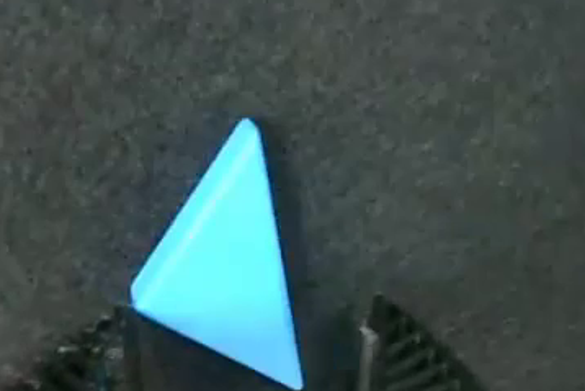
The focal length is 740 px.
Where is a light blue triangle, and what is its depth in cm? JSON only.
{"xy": [224, 264], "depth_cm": 12.0}
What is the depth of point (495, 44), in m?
0.122
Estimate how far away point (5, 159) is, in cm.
12.0
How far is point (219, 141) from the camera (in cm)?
12.3
